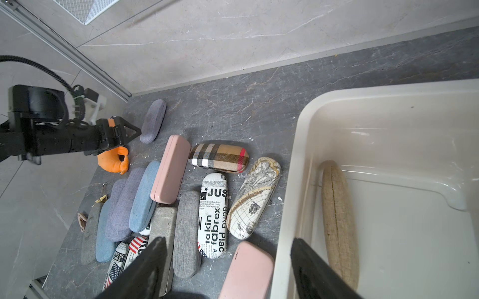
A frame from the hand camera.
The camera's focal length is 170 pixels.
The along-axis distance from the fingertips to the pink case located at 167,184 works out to 26.1 centimetres.
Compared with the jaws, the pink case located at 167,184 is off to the left.
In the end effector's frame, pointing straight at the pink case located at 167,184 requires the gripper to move down.
